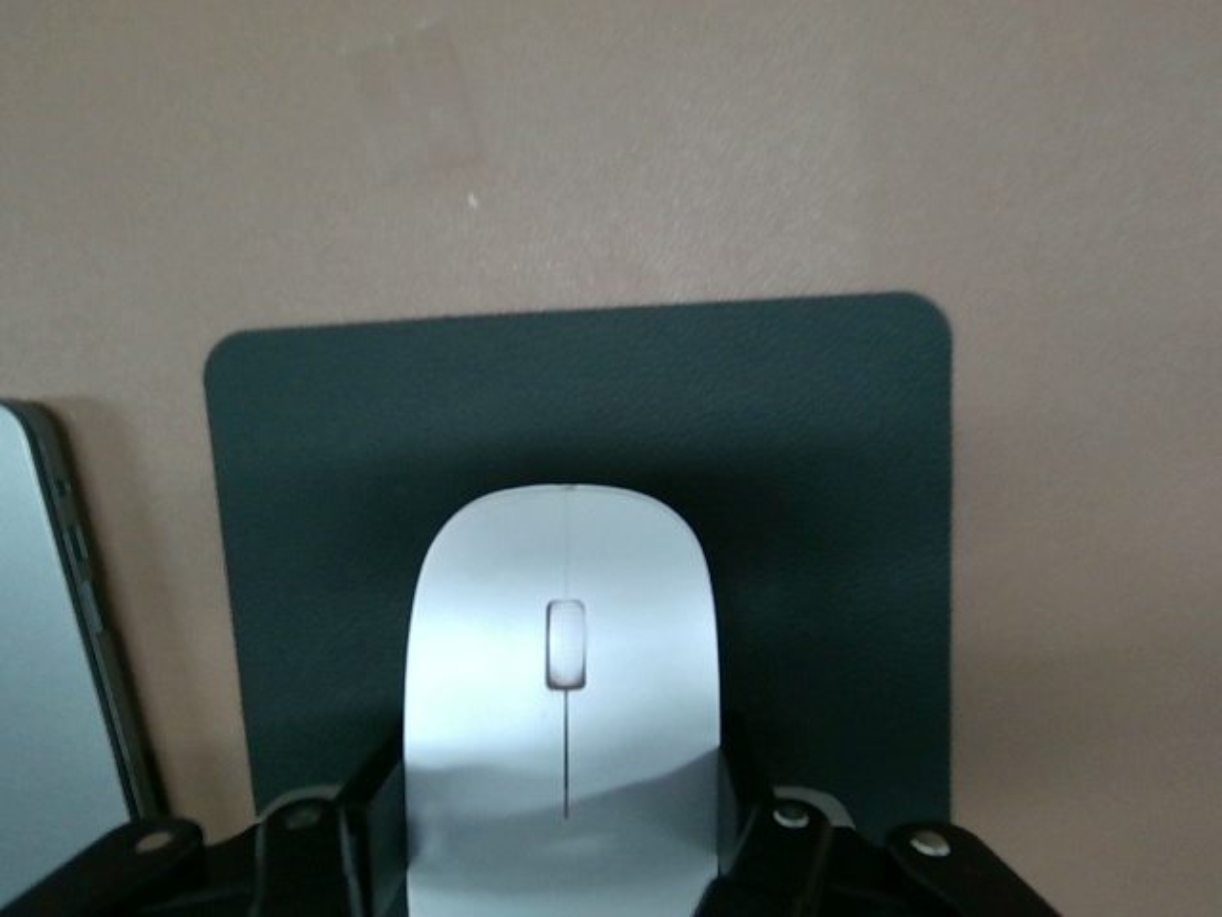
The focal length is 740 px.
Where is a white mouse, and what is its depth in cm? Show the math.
Position in the image: (562, 707)
Edges: (405, 701), (718, 701)
Span in the image = 718 - 405 = 313 px
Physical span: about 5.9 cm
Depth = focal length * physical span / span in the image = 740 * 5.9 / 313 = 13.9 cm
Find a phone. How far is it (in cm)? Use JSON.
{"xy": [79, 774], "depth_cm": 16.0}
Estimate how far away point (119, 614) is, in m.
0.166
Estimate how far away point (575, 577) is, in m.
0.143
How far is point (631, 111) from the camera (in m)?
0.154
